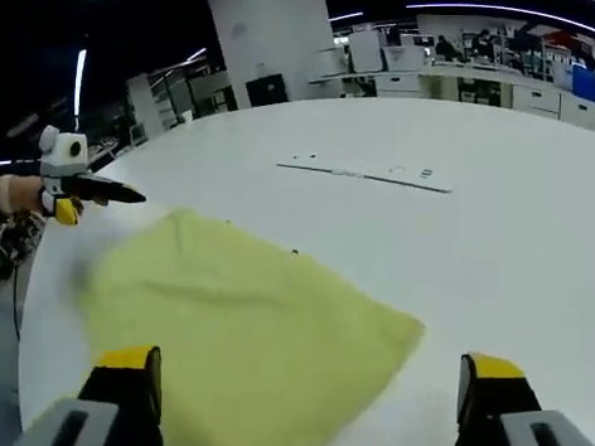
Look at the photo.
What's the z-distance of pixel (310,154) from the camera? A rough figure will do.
approx. 47 centimetres
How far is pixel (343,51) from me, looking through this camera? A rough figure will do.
approx. 205 centimetres
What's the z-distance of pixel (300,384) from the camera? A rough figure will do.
approx. 14 centimetres
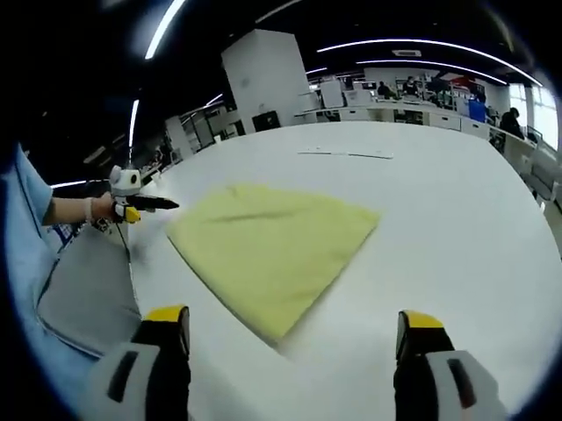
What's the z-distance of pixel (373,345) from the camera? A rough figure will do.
approx. 11 centimetres
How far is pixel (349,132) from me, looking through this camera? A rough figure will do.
approx. 68 centimetres
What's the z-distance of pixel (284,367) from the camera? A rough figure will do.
approx. 11 centimetres
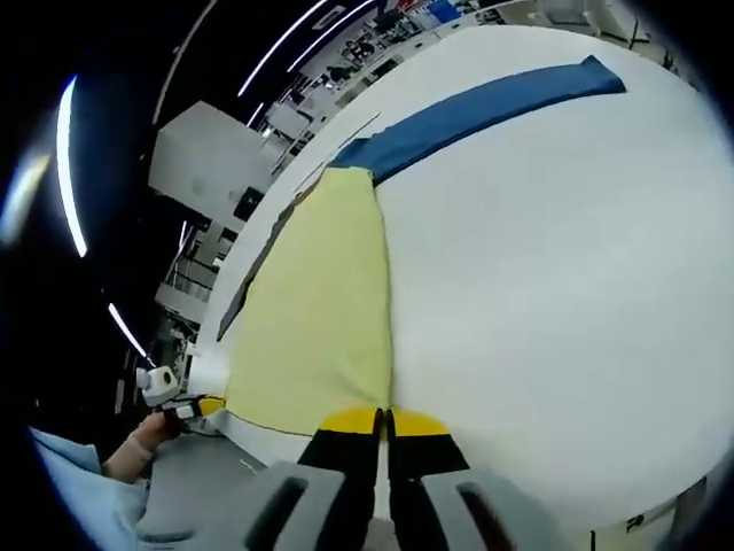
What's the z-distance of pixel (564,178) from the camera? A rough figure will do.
approx. 10 centimetres
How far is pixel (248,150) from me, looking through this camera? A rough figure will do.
approx. 230 centimetres
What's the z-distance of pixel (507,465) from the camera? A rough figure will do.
approx. 7 centimetres
